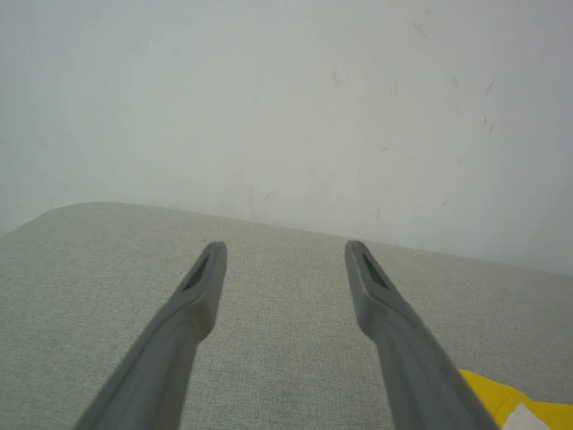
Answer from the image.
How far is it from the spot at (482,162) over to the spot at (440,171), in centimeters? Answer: 7.7
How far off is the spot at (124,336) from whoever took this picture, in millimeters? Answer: 242
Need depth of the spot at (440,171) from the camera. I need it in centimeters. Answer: 54.6
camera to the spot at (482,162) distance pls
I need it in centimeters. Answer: 53.4
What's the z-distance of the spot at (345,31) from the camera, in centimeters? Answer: 44.8
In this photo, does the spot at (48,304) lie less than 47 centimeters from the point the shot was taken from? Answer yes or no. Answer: yes
